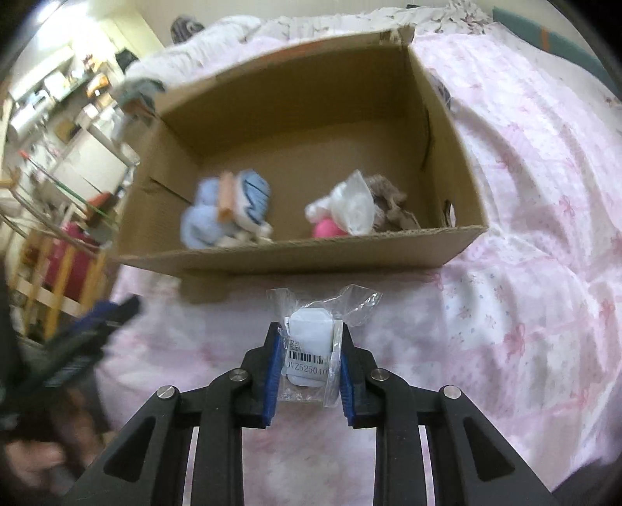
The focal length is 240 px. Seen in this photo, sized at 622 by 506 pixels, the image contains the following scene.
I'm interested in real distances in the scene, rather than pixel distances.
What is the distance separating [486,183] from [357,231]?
0.165 metres

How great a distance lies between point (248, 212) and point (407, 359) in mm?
162

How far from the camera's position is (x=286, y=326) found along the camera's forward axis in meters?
0.111

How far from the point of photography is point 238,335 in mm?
189

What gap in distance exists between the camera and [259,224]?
201 millimetres

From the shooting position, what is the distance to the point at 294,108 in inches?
8.61

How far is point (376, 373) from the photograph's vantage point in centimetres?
7.7

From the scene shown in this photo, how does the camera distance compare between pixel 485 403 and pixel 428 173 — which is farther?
pixel 428 173

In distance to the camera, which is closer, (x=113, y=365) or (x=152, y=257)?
(x=152, y=257)

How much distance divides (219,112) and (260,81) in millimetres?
65

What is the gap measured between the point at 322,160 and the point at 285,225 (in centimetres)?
8.1

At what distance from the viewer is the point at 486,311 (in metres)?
0.131

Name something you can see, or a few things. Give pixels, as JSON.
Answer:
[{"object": "small clear plastic packet", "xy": [311, 343]}]

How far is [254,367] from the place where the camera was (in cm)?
8.3

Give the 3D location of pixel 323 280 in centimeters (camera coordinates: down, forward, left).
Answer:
(0.8, 18.3, -1.1)

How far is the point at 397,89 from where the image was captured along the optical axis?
17.9cm

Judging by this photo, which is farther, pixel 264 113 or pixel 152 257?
pixel 264 113

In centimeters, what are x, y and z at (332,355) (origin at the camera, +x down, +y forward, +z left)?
(3.9, 10.4, -1.1)
